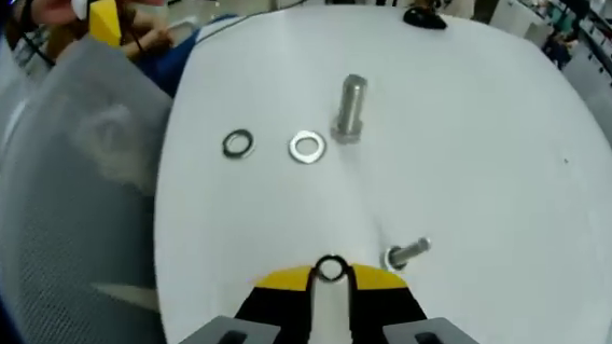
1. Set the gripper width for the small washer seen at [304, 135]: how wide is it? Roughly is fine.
Around 0.03 meters
